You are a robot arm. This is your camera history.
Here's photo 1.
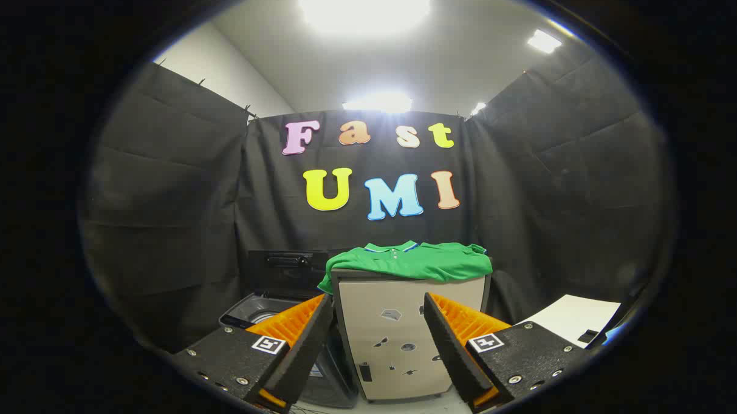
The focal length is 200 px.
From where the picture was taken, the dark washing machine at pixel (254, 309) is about 567 mm away.
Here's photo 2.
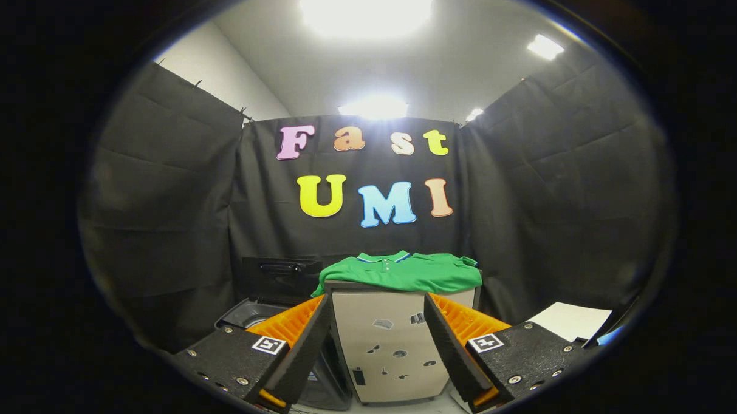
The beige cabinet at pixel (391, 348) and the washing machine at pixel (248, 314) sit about 549 mm from each other.
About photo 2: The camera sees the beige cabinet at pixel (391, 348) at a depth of 402 mm.
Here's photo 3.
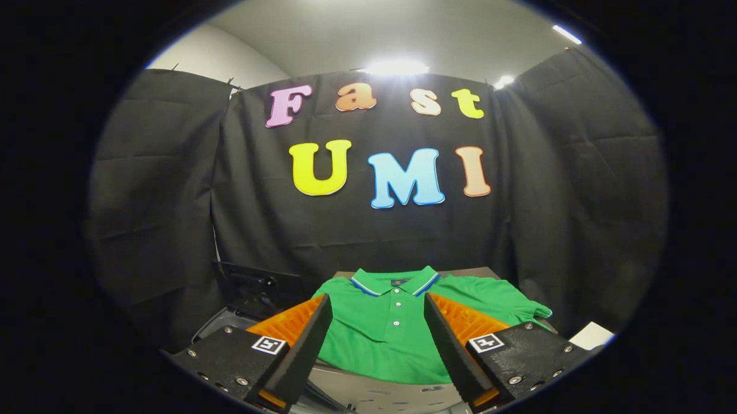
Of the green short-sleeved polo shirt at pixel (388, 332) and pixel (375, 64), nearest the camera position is the green short-sleeved polo shirt at pixel (388, 332).
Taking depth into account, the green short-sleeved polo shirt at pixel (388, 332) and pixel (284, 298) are 358 mm apart.
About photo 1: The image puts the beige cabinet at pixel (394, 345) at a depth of 402 mm.
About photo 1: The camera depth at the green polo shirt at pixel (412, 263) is 424 mm.
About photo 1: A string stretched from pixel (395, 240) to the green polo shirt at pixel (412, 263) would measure 767 mm.
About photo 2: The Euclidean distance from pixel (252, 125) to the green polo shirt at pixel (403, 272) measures 1633 mm.
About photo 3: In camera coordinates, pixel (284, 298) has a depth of 447 mm.
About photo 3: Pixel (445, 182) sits 888 mm from the camera.
